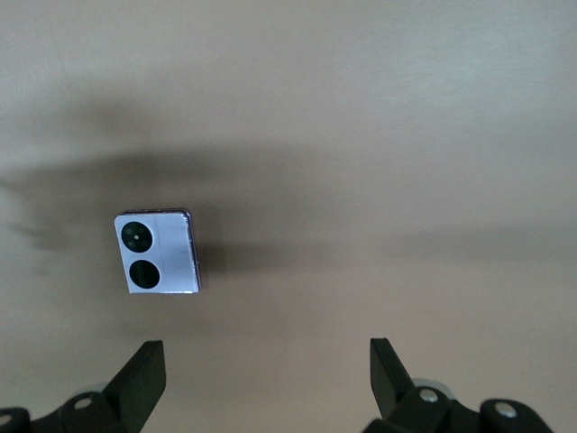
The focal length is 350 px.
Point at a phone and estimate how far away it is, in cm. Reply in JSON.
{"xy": [155, 236], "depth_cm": 33.2}
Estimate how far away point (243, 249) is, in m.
0.344
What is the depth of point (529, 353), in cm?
34.4
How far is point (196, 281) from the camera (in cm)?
34.4
